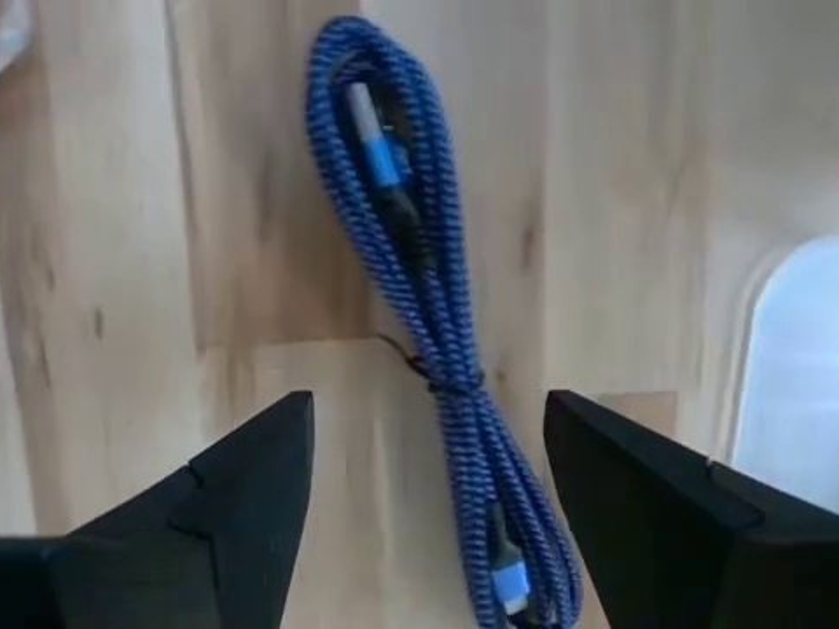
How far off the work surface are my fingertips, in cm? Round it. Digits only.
4
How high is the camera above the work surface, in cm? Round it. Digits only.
14
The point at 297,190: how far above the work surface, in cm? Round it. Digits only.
0
